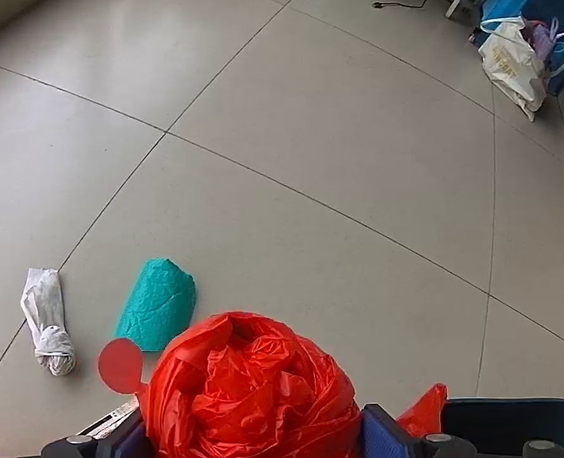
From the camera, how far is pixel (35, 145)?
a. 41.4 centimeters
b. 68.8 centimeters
b
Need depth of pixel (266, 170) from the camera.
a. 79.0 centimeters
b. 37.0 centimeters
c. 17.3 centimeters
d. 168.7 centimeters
a
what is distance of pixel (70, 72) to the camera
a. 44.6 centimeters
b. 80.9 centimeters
b
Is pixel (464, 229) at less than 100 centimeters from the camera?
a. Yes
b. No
a
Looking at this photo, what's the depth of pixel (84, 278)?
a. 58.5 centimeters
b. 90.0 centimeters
a
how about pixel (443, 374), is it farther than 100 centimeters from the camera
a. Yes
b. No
b
